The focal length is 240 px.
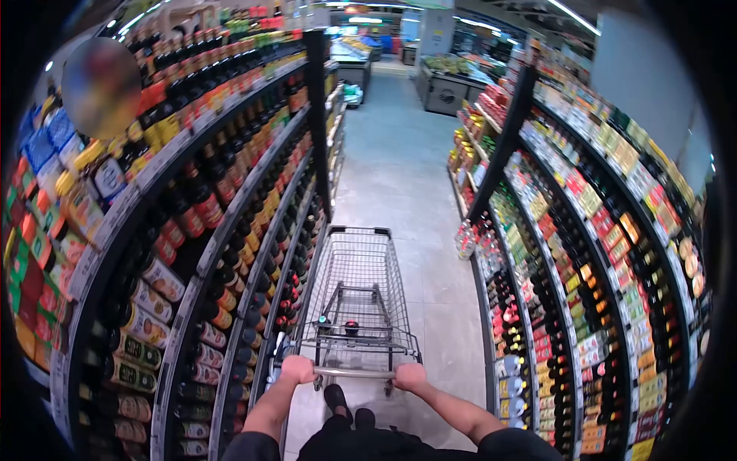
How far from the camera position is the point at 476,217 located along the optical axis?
78.98 inches

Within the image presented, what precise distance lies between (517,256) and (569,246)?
1.669 ft

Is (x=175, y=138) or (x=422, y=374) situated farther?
(x=422, y=374)

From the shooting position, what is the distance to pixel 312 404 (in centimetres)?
118.7

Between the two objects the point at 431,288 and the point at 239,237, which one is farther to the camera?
the point at 431,288

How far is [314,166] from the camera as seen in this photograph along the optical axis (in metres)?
1.659

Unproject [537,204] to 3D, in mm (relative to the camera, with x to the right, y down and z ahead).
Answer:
(1041, -186, 1124)

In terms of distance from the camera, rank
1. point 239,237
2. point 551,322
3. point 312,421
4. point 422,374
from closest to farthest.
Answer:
point 422,374 → point 239,237 → point 551,322 → point 312,421

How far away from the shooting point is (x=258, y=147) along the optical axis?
2.635 ft

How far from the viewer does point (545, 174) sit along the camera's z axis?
1055mm

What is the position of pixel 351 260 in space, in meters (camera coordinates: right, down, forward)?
(-0.078, 0.156, 1.445)

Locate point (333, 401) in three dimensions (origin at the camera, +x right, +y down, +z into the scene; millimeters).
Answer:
(-189, 1050, 1202)

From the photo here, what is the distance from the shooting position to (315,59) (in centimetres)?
113.8

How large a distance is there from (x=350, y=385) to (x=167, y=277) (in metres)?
1.354

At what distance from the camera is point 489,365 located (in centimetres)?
134.1

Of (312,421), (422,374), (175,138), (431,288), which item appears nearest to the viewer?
(175,138)

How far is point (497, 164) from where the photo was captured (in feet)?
5.264

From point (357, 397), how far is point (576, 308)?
54.50 inches

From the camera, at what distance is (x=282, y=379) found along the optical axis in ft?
1.663

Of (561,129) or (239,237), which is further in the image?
(561,129)

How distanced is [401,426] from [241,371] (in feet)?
3.571

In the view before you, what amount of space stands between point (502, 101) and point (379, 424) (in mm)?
2862

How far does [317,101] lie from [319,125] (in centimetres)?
20.1
